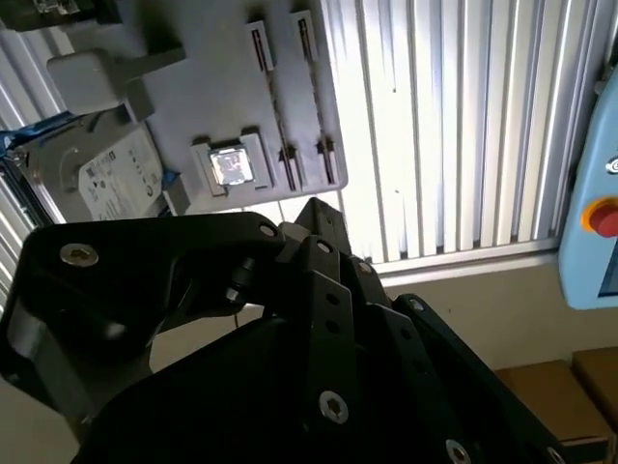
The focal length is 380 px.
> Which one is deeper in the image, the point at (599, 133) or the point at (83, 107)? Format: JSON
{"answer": "point at (599, 133)"}
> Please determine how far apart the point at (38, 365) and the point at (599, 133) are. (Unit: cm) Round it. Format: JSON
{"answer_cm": 40}
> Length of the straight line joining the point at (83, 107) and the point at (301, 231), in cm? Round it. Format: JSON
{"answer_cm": 15}
